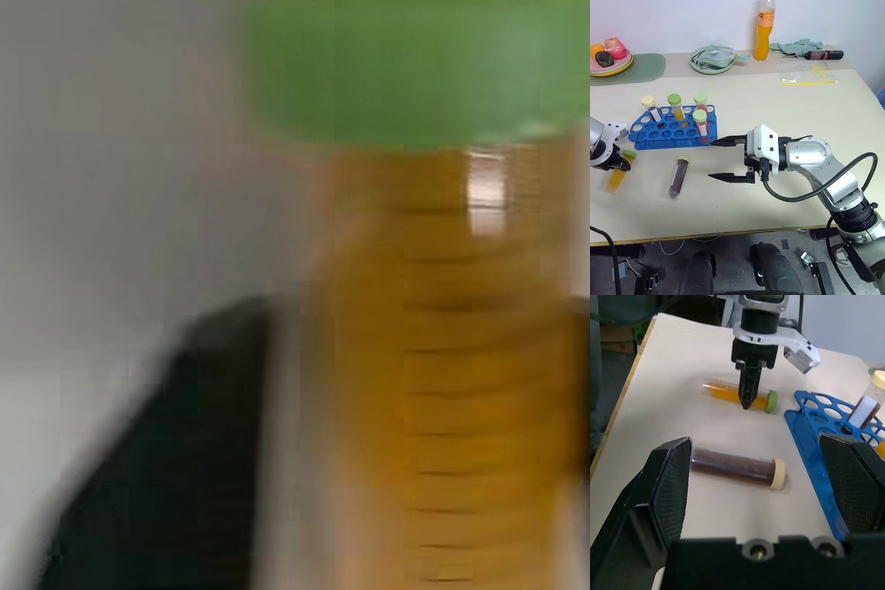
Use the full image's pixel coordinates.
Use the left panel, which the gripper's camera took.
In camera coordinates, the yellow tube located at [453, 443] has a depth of 0.085 meters.
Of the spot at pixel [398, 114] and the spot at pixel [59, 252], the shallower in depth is the spot at pixel [398, 114].
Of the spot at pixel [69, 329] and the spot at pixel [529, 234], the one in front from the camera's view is the spot at pixel [529, 234].
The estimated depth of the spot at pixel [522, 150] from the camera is 0.078 meters.
